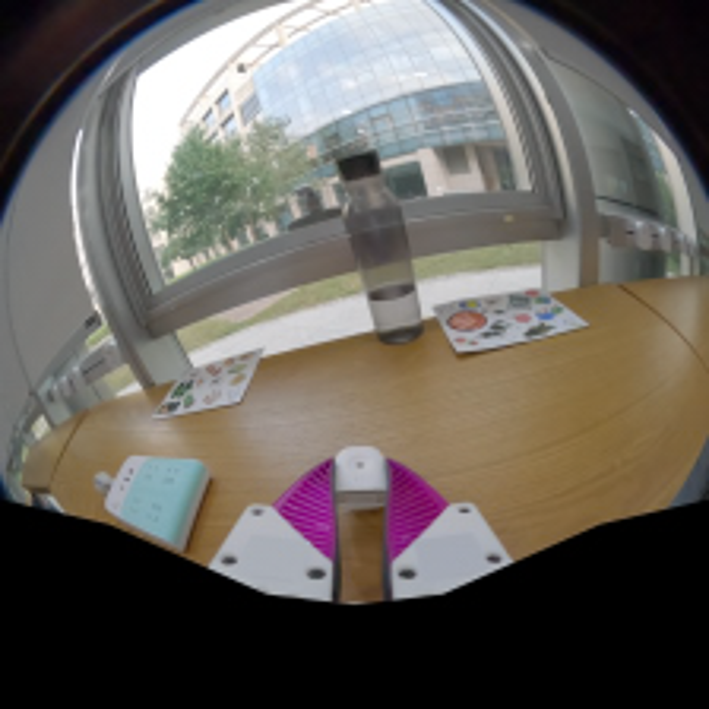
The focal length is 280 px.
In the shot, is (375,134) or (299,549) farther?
(375,134)

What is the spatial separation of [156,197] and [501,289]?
779mm

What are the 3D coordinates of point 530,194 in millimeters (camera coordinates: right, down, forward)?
(317, -288, 361)

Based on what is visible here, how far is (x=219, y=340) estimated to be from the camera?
0.607 m

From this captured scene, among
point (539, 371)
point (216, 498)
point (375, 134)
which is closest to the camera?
point (216, 498)

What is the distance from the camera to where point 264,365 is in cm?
42.5

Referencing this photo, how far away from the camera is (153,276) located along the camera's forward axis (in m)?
0.483

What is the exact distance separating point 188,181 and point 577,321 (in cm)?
72.1

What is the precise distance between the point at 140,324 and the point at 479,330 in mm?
665

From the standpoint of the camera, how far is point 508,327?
32.7 centimetres

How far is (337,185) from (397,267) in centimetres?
22.1

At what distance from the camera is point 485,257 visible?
0.495 m

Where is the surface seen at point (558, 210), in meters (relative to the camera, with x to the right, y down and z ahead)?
(0.368, -0.259, 0.342)

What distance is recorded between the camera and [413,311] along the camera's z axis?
0.353m

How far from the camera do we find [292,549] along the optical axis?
0.071 metres

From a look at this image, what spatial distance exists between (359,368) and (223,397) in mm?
207

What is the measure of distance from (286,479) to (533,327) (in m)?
0.343

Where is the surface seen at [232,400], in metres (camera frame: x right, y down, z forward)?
(-0.172, 0.066, 0.360)

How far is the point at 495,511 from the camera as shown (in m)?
0.149

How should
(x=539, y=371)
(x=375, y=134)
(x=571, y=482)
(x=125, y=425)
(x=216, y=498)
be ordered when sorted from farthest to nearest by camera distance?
(x=125, y=425) → (x=375, y=134) → (x=539, y=371) → (x=216, y=498) → (x=571, y=482)

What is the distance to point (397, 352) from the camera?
1.160 ft

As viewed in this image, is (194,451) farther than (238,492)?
Yes

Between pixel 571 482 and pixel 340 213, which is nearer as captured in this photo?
pixel 571 482
